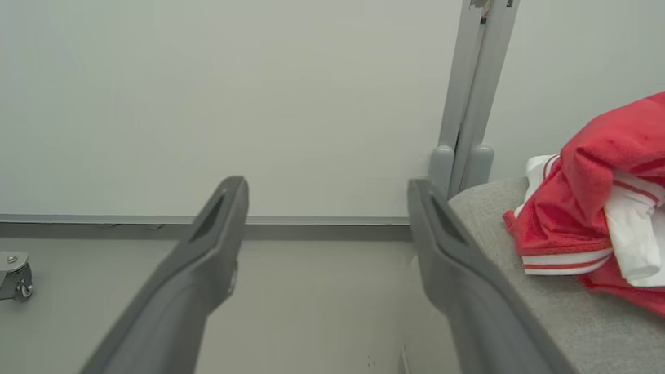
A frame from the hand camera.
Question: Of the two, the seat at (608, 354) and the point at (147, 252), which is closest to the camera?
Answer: Pretty sure it's the seat at (608, 354).

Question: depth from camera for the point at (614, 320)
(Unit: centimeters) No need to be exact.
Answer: Roughly 28cm.

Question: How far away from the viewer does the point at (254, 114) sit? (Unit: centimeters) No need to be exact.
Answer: Its depth is about 65cm.

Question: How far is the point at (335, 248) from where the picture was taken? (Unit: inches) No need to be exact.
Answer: Looks like 32in.

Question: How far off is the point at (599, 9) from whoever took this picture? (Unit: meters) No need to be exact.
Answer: 0.58m, roughly.

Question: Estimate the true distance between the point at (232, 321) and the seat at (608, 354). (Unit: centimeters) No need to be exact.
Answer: approx 55cm

